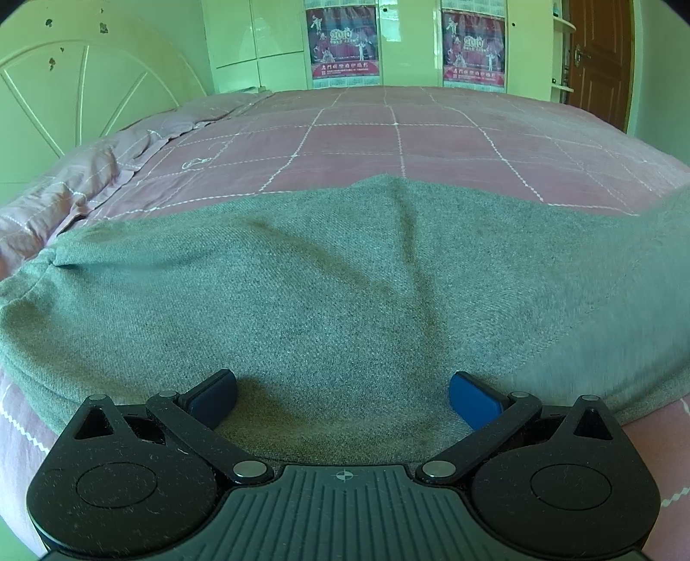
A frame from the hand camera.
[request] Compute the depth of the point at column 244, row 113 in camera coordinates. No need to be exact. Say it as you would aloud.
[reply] Eighty-five centimetres.
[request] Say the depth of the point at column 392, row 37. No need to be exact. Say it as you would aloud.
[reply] One hundred thirty-four centimetres.
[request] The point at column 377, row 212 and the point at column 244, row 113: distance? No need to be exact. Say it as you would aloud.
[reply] Eighty-six centimetres.
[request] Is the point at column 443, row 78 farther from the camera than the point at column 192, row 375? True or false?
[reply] True.
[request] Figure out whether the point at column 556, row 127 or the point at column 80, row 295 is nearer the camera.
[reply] The point at column 80, row 295.
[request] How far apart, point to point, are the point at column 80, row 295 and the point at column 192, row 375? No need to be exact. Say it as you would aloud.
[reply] Fourteen centimetres.
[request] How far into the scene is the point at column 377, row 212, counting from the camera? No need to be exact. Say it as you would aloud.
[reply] Twenty-four centimetres.
